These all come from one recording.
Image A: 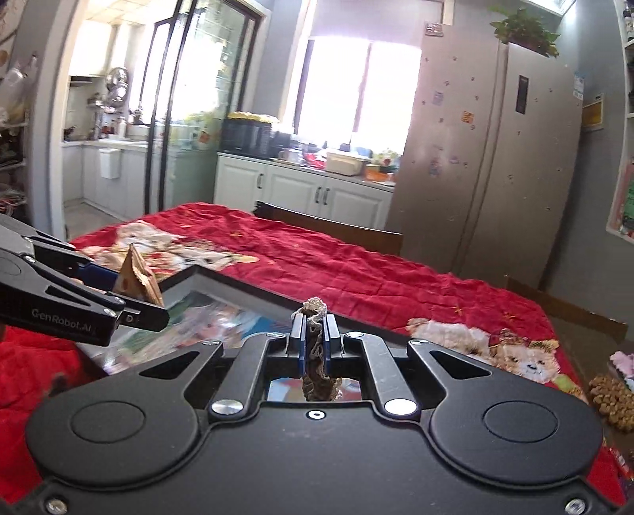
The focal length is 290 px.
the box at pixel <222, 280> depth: 39 centimeters
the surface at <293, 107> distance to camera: 227 centimeters
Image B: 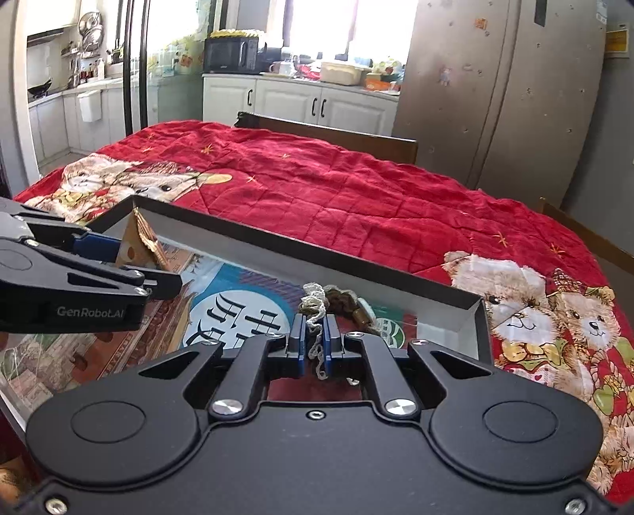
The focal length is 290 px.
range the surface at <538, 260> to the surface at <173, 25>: 226 centimeters
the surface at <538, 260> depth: 31 centimeters
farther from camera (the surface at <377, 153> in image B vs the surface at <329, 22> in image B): The surface at <329, 22> in image B
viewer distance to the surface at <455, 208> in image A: 131 centimeters
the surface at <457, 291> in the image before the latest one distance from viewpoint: 55 centimeters
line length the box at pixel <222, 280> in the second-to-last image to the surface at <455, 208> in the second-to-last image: 125 centimeters
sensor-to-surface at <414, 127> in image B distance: 116 centimeters
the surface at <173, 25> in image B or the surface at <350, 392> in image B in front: The surface at <350, 392> in image B
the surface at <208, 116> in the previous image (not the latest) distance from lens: 206 centimeters
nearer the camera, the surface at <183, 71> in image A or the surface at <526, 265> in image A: The surface at <526, 265> in image A
